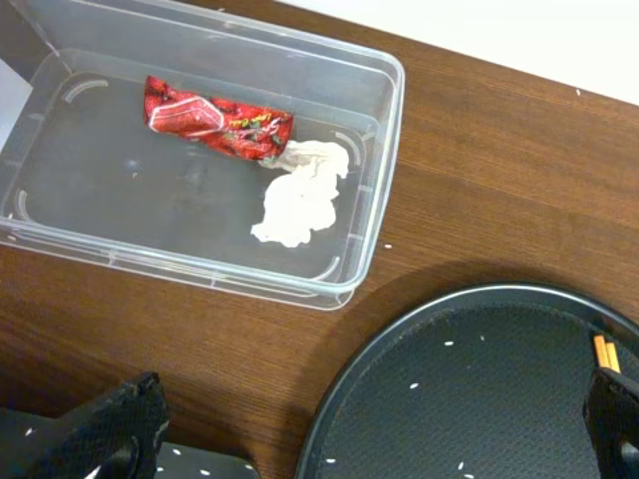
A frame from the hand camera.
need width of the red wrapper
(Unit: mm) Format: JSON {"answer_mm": 44}
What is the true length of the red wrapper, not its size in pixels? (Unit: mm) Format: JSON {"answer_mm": 133}
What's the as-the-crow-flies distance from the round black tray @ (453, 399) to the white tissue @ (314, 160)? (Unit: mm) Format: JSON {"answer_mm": 233}
